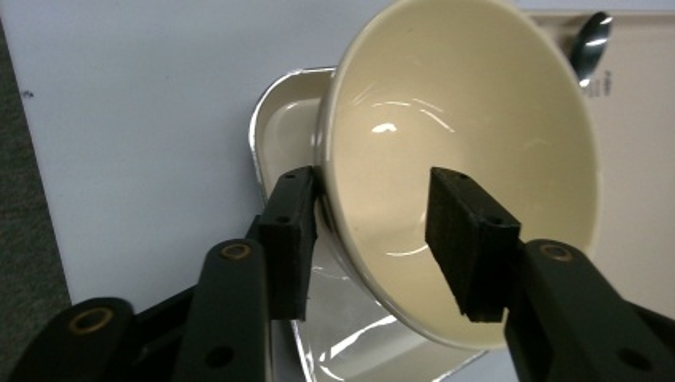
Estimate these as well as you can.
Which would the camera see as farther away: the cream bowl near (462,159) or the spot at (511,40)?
the cream bowl near (462,159)

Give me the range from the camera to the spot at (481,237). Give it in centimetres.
around 7 cm

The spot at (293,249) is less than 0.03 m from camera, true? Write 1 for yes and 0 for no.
0

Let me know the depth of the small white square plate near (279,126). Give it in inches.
around 6 in

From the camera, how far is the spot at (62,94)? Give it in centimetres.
around 13 cm

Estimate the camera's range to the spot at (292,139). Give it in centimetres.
around 16 cm

